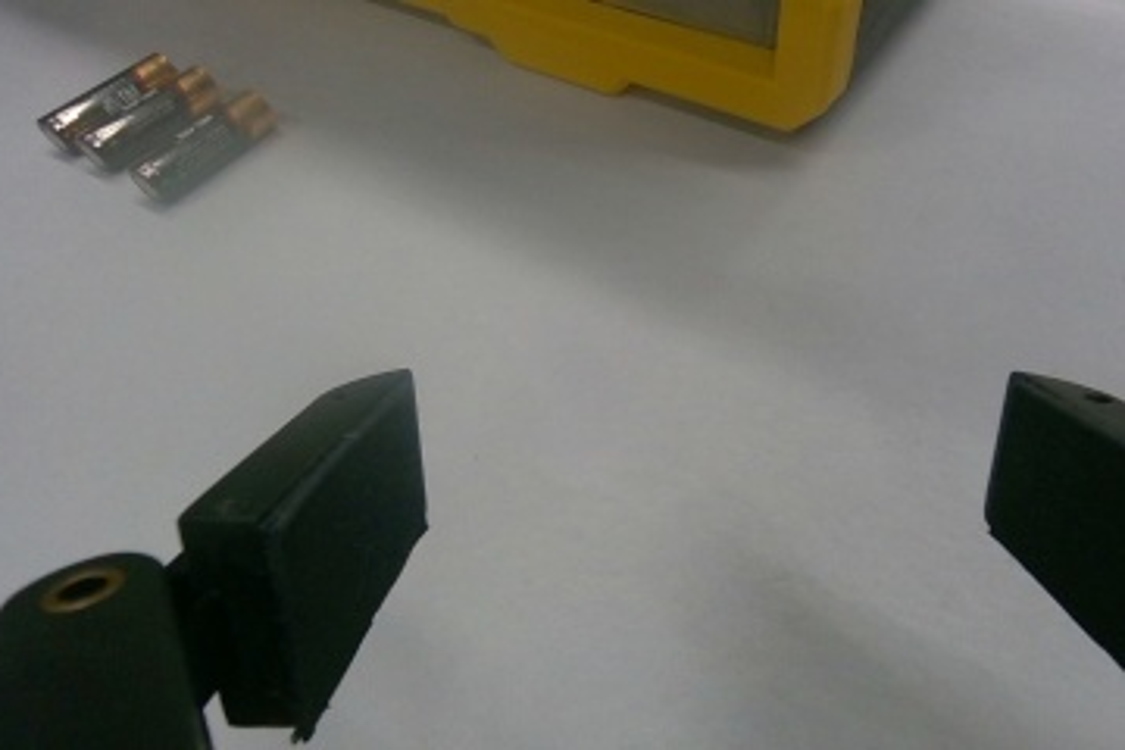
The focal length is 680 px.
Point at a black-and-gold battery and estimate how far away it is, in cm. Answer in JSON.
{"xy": [135, 132], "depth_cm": 22.8}
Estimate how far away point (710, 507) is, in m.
0.147
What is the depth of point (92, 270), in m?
0.204
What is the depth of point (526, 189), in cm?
21.3
